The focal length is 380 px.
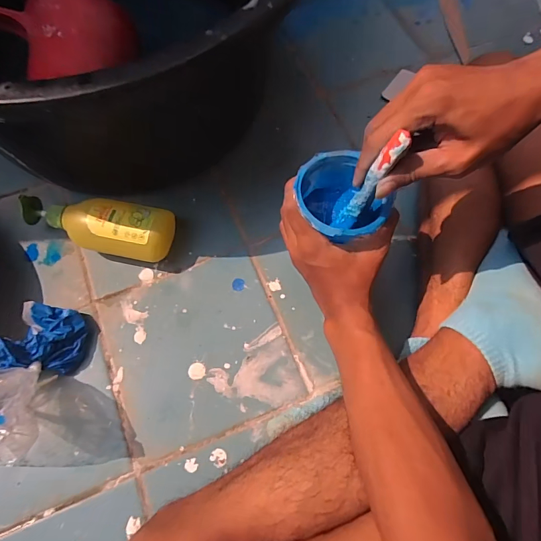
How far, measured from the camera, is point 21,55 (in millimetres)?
532

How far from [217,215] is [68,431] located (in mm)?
307

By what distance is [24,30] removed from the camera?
1.676ft

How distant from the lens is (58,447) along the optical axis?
405 mm

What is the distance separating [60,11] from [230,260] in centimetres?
36.2

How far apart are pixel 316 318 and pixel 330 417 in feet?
0.488

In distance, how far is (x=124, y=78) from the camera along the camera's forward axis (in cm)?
30.0

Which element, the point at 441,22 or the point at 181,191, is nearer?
the point at 181,191

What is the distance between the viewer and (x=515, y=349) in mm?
338

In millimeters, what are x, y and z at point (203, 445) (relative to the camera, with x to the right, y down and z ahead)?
(-73, 189, 408)

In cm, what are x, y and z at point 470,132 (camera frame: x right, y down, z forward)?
(13.6, -9.3, 25.7)

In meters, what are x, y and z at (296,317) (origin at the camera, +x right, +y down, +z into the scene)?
(0.032, 0.058, 0.461)

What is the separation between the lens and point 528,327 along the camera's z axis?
1.131 ft

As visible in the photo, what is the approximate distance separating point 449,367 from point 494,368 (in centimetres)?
3.9

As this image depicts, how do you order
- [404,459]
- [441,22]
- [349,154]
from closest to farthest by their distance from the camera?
[404,459]
[349,154]
[441,22]

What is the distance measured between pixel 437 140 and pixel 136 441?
409 mm

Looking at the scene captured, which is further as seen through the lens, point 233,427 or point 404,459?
point 233,427

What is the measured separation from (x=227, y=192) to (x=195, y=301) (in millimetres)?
165

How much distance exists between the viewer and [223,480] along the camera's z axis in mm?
313

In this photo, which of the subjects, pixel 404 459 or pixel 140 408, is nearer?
pixel 404 459

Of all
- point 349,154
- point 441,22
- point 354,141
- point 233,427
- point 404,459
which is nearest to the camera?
point 404,459

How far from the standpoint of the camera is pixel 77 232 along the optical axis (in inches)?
17.98

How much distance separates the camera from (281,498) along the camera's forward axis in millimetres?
278
